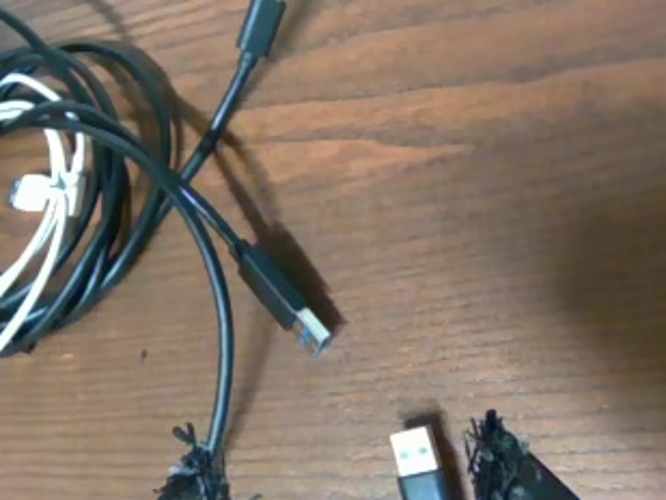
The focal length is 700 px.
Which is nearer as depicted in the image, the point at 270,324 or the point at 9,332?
the point at 270,324

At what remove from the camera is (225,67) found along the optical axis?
271mm

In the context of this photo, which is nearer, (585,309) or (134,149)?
(585,309)

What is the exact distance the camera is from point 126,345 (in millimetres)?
257

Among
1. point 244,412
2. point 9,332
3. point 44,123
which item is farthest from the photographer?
point 44,123

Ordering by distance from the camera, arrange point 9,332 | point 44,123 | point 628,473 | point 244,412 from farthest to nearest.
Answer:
point 44,123 → point 9,332 → point 244,412 → point 628,473

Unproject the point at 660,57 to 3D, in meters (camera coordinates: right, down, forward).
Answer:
(0.097, -0.057, 0.206)

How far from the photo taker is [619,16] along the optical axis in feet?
0.70

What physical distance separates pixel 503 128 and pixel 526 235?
0.04m

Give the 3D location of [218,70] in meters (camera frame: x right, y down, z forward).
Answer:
(-0.044, -0.070, 0.272)

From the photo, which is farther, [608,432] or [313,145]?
[313,145]

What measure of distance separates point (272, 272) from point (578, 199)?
0.10 meters

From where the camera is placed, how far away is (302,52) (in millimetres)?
258

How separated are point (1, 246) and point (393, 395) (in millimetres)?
185

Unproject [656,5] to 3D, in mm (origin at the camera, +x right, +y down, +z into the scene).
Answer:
(97, -74, 210)

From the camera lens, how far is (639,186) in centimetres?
19.9

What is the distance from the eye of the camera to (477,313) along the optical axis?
208 millimetres

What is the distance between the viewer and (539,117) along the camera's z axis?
0.708ft

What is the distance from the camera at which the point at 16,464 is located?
263mm

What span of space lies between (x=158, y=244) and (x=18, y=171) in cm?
8.8

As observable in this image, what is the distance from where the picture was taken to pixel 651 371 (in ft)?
0.61

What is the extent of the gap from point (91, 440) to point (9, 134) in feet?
0.48

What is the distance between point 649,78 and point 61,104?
0.21 meters
